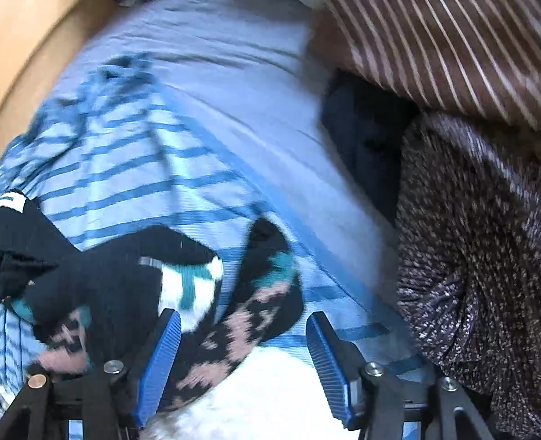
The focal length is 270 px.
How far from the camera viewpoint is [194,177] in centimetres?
26.7

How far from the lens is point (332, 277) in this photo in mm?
216

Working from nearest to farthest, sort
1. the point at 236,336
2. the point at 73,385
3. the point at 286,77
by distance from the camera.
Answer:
1. the point at 73,385
2. the point at 236,336
3. the point at 286,77

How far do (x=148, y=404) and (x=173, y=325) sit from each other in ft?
0.140

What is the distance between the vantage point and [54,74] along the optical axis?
473 millimetres

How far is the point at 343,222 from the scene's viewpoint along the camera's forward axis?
224 mm

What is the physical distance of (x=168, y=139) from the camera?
288 millimetres

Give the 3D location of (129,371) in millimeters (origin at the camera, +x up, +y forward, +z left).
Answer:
(-47, 66, 43)

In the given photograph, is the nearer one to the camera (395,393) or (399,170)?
(395,393)

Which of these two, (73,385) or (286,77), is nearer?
(73,385)

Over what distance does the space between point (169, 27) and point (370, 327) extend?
51.8 cm

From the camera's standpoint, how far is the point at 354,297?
0.209 meters

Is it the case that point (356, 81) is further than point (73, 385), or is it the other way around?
point (356, 81)

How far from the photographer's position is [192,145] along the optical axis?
0.914ft

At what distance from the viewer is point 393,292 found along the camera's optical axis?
0.667ft

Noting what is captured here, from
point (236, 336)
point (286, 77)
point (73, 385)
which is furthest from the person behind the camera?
point (286, 77)

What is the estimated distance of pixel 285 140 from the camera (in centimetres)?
25.5

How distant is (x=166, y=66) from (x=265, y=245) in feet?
1.004

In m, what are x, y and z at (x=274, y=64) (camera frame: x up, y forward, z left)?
(0.181, 0.282, -0.009)

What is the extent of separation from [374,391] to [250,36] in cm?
38.5

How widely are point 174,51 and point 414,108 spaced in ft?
1.115

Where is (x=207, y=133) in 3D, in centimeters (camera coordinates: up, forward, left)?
(9.4, 27.9, 6.5)

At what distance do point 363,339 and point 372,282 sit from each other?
0.047 m
